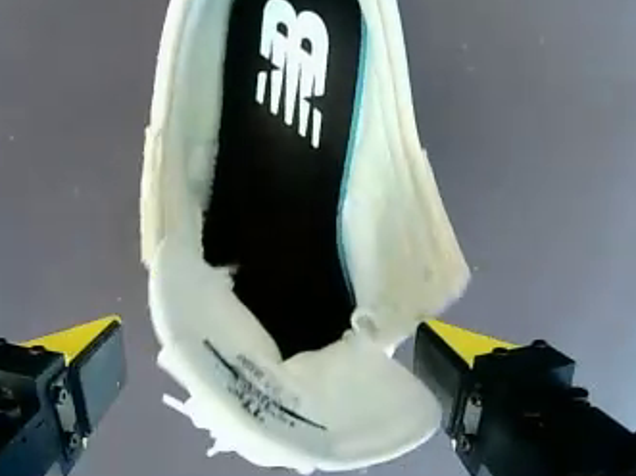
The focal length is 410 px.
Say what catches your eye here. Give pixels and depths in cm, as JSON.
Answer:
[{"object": "black insole", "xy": [283, 139], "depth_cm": 16.0}]

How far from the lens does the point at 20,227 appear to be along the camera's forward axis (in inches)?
8.10

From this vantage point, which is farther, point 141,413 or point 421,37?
point 141,413

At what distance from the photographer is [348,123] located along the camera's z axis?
15.7 cm

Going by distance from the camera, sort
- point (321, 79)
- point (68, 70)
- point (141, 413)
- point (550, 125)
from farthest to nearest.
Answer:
point (141, 413) > point (550, 125) > point (68, 70) > point (321, 79)

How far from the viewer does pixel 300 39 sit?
146 millimetres

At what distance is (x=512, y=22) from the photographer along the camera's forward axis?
0.613 feet

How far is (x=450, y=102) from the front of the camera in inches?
7.93

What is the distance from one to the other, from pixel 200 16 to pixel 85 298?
0.195m

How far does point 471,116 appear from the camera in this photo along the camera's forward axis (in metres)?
0.205

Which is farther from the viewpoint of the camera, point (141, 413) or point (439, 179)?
point (141, 413)

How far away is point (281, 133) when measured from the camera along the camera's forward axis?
16.0 centimetres

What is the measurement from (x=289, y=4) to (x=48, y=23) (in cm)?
14.2

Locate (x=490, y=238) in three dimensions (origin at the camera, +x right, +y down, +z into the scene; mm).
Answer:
(106, 3, 234)

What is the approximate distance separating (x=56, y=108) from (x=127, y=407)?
0.218 metres

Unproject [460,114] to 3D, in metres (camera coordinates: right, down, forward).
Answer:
(0.079, -0.065, 0.204)

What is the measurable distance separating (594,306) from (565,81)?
177 mm

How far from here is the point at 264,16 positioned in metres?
0.142
